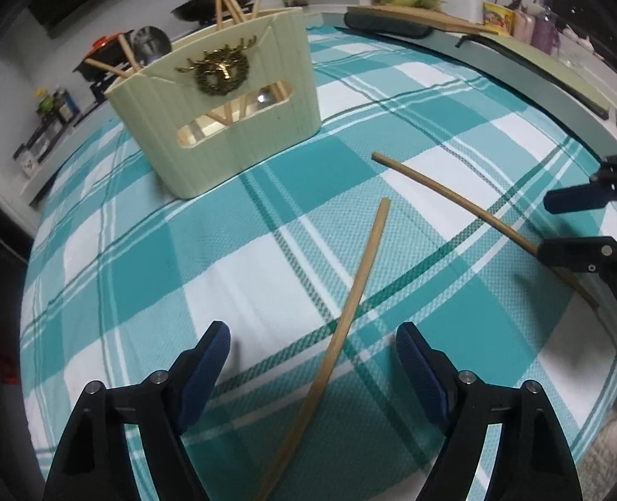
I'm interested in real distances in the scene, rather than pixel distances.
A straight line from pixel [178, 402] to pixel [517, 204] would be 243 millimetres long.
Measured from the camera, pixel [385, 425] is 100 millimetres away.
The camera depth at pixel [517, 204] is 151 millimetres.
